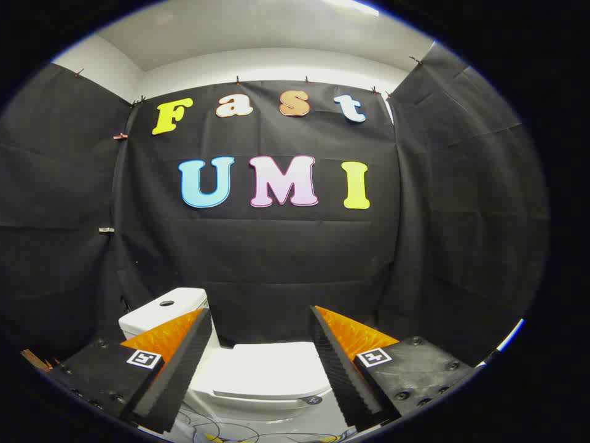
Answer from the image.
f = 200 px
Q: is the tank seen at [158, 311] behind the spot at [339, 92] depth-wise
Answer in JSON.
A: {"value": false}
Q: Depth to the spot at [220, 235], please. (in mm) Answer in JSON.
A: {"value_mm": 933}
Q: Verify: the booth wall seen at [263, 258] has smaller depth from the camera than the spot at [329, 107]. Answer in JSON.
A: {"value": true}
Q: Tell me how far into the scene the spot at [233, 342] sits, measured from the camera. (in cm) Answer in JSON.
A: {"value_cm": 91.3}
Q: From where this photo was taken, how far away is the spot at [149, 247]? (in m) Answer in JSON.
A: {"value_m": 0.852}
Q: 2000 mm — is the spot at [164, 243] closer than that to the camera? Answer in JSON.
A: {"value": true}
